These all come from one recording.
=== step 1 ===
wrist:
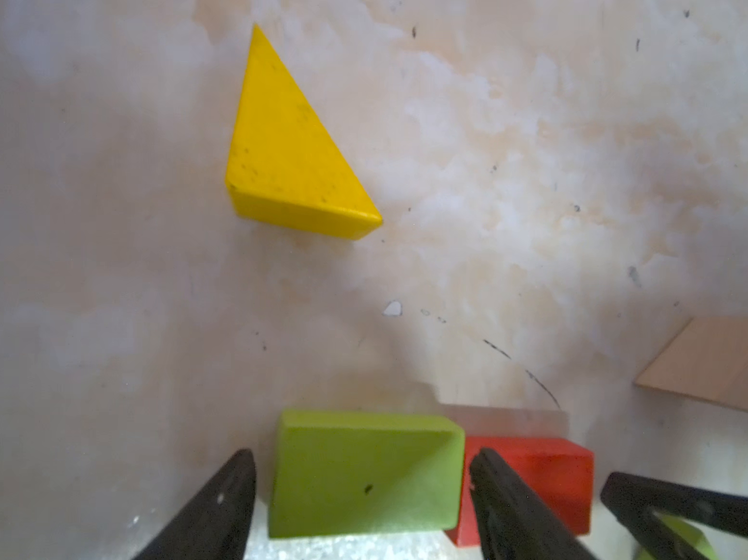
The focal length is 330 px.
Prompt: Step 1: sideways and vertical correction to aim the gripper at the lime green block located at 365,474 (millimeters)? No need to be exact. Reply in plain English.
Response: Along its own axes, the gripper should go toward the lime green block located at 365,474 by 1 mm to the right and 3 mm down.

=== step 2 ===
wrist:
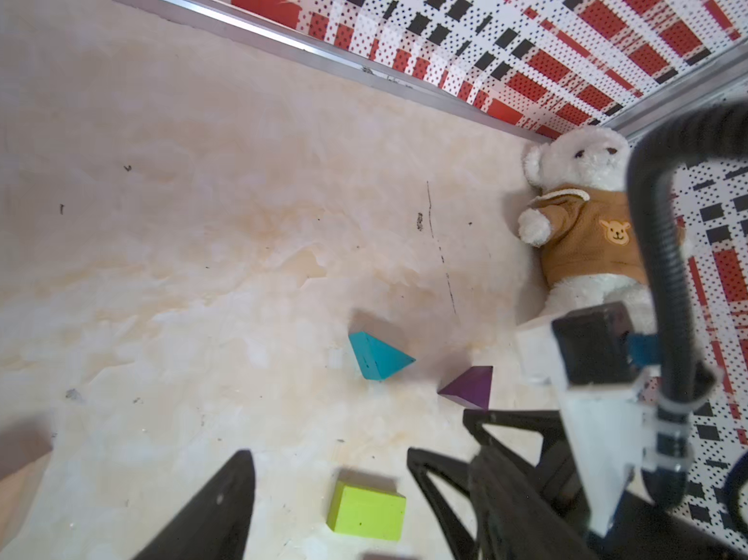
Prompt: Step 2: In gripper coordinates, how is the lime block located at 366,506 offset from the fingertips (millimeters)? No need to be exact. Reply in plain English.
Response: Expressed in the hand's own frame, the displacement to the lime block located at 366,506 is 3 mm to the right, 169 mm down and 90 mm forward.

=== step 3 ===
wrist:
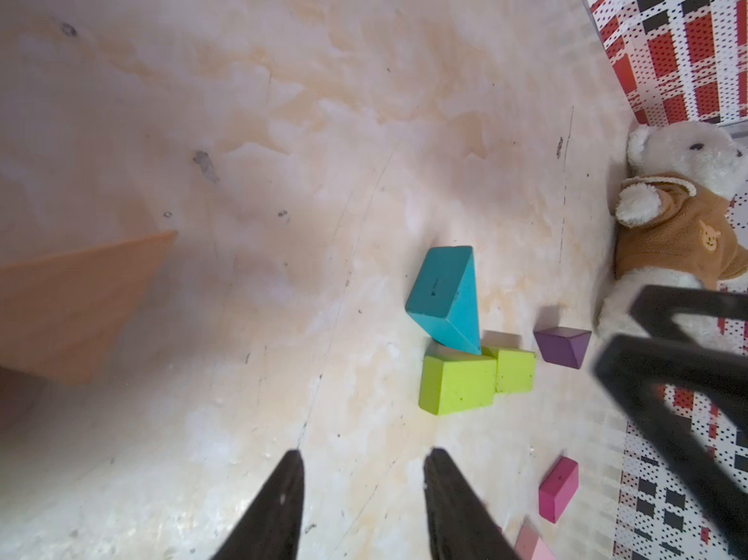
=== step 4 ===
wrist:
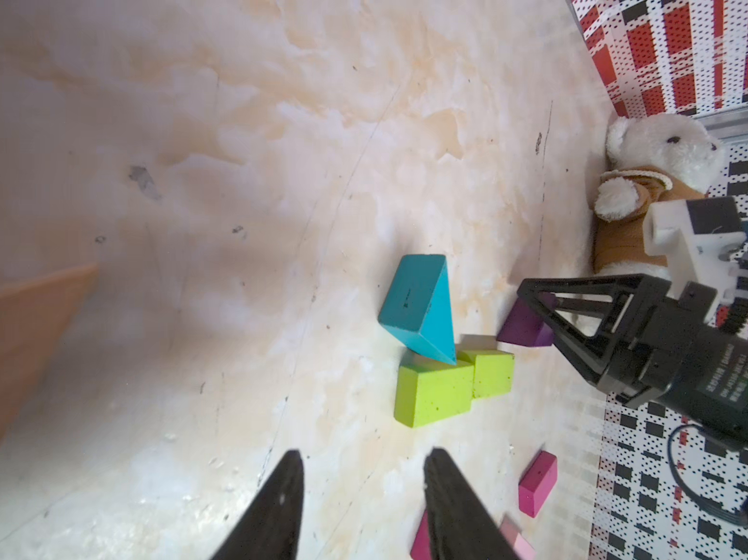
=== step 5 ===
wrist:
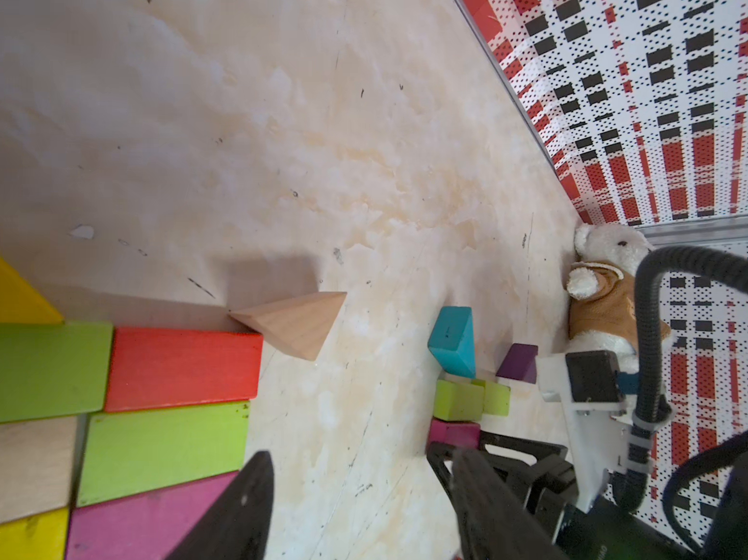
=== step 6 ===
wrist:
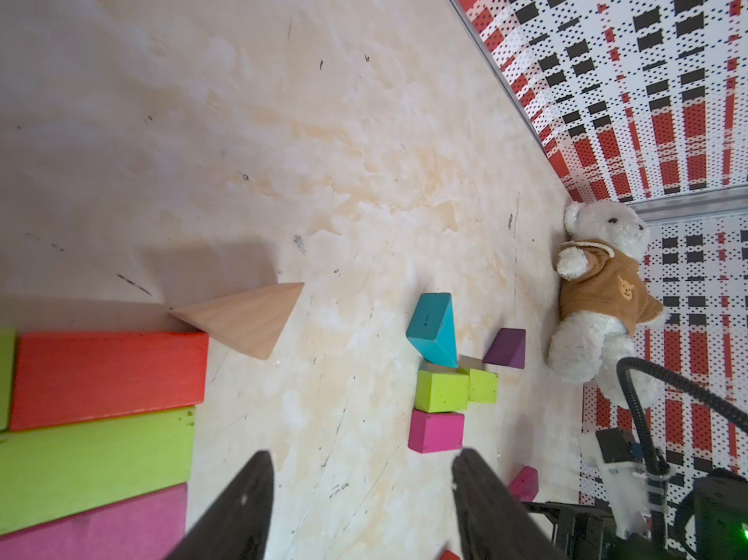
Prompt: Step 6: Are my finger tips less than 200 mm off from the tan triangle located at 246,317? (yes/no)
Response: Yes.

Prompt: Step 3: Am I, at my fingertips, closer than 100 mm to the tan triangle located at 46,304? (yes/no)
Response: Yes.

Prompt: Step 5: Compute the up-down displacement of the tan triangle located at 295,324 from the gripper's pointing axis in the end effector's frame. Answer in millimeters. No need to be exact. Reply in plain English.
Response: In the wrist view, the vertical jog that puts the tool tip in line with the tan triangle located at 295,324 is 1 mm up.

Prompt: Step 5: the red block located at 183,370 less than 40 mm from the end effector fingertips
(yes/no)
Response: No.

